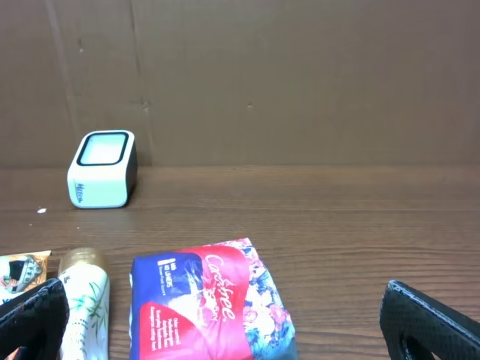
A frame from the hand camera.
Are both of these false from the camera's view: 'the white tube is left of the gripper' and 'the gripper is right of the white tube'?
No
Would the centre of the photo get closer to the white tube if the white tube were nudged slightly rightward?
Yes
